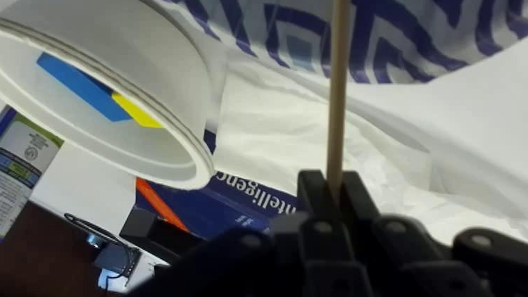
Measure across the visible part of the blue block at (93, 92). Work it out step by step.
Actual span: about 6.2 cm
Edge pixels: (43, 53), (129, 119)
Span in the image = sqrt((129 - 43)^2 + (119 - 53)^2) = 108 px
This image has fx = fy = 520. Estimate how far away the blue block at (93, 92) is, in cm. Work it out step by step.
Depth = focal length * actual span / span in the image = 520 * 6.2 / 108 = 29.9 cm
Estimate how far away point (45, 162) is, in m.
0.391
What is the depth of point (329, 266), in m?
0.104
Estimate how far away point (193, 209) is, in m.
0.442
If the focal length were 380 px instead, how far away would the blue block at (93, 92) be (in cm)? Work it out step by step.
Depth = focal length * actual span / span in the image = 380 * 6.2 / 108 = 21.8 cm
